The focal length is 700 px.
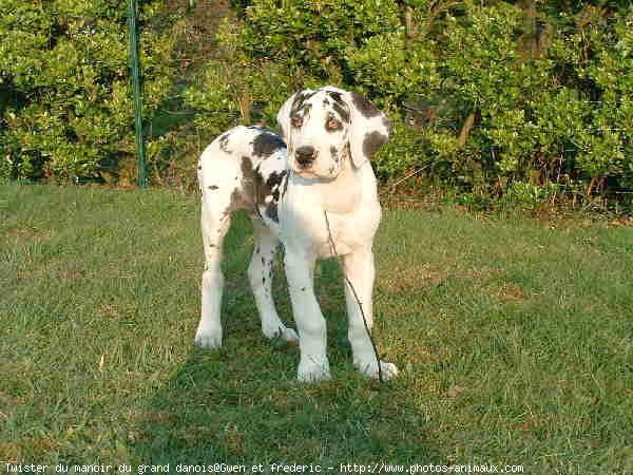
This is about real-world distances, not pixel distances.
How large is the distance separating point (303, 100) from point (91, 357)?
210 cm

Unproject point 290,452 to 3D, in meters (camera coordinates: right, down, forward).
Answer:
(-0.13, 1.04, 3.38)

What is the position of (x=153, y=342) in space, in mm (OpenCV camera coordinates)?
(-1101, 709, 4715)

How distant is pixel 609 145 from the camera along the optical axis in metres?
7.69

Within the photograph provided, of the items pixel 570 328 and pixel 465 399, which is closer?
pixel 465 399

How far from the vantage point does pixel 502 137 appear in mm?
8242

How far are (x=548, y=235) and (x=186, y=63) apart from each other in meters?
5.87

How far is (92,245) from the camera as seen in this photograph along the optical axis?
709 cm

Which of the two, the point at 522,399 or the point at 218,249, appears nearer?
the point at 522,399

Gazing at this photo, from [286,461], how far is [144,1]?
27.1 ft

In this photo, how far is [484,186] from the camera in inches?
349

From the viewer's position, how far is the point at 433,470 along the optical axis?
3.23m

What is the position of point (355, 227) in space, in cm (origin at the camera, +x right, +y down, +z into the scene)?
(23, -6, 415)

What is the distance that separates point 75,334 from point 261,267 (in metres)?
1.38

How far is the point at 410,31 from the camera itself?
8797 millimetres

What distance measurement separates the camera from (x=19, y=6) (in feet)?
30.5

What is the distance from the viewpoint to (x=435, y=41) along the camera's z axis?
28.8 ft

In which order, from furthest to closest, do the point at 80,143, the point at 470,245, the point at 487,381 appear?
the point at 80,143 → the point at 470,245 → the point at 487,381

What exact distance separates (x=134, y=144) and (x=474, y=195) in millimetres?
4867

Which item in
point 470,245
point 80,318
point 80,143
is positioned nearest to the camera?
point 80,318

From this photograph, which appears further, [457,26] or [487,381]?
[457,26]

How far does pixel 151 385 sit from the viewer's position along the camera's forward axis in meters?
4.09

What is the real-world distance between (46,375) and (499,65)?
612 cm
